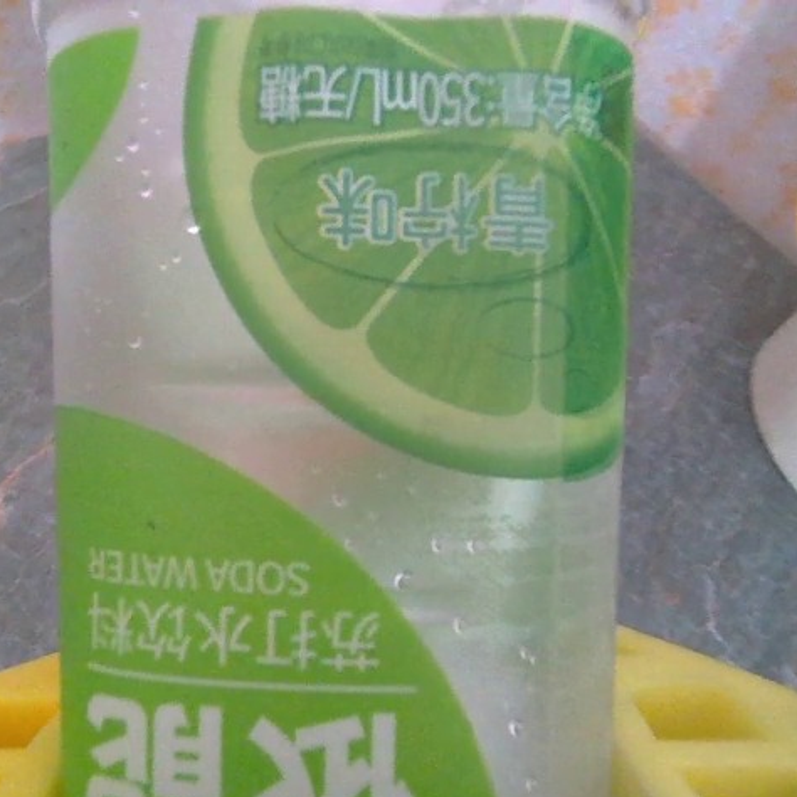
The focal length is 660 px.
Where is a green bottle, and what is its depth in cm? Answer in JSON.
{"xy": [343, 387], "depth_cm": 5.1}
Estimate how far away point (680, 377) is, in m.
0.494
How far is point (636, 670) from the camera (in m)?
0.069
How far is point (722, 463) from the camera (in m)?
0.459
